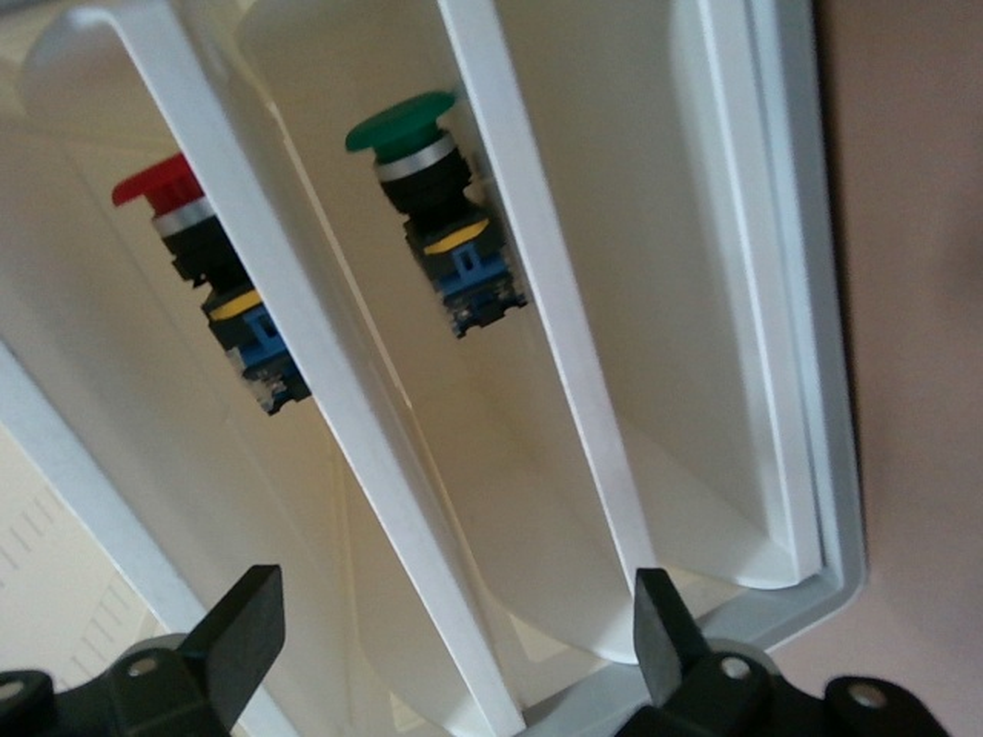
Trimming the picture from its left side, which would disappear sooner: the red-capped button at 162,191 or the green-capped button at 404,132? the red-capped button
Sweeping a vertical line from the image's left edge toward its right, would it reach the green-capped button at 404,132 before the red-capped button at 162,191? no
